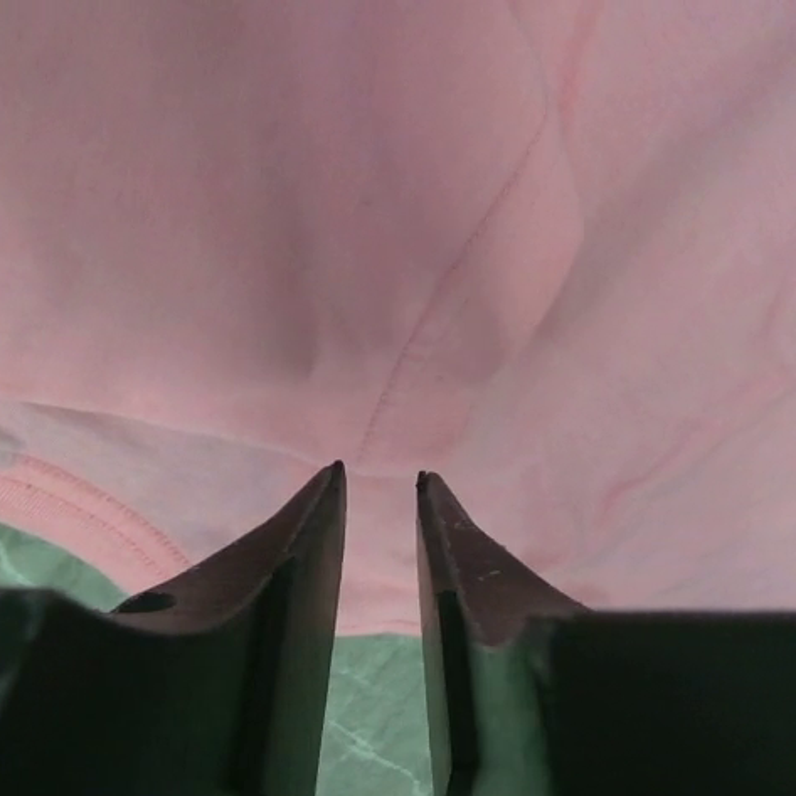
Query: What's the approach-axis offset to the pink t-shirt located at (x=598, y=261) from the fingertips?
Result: 0.063 meters.
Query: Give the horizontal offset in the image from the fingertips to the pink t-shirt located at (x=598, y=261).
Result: Right by 0.057 meters.
